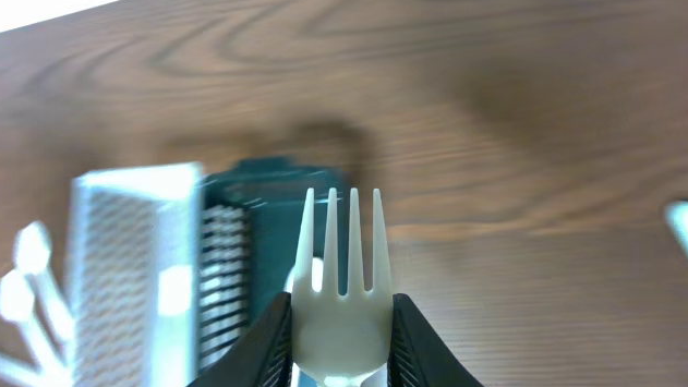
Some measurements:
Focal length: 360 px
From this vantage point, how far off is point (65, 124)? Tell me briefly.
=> Estimated at 17.7 inches.
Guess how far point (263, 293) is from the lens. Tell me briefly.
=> 13.8 inches, roughly.
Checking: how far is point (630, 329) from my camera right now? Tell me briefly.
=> Depth: 11.3 inches.
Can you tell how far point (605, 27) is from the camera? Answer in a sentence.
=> That's 12.7 inches.
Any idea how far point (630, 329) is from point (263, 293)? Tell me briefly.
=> roughly 12.6 inches
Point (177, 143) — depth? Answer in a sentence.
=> The depth is 16.0 inches.
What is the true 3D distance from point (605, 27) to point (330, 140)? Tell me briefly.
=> Best guess: 10.8 inches.
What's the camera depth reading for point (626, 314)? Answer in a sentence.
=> It's about 11.4 inches away.
